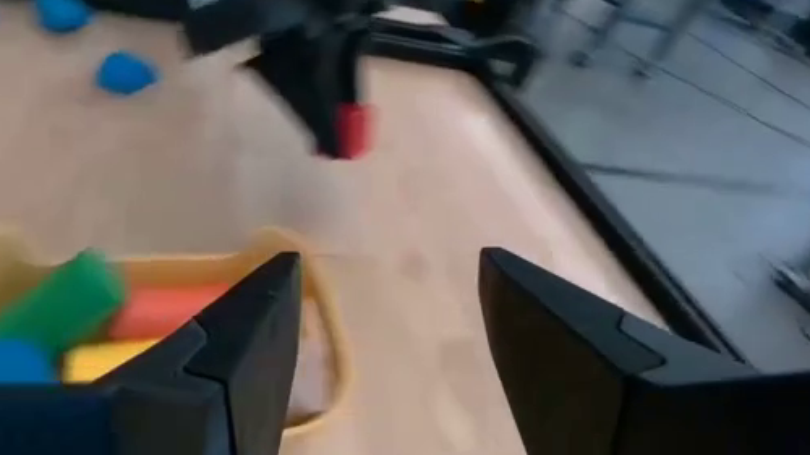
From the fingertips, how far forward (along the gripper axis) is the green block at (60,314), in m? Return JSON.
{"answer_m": 0.082}

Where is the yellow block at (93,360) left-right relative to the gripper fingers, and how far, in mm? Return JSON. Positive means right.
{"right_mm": -110}

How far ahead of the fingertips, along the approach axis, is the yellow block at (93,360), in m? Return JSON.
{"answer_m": 0.078}

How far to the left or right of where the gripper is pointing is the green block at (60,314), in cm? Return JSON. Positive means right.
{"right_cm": -12.2}

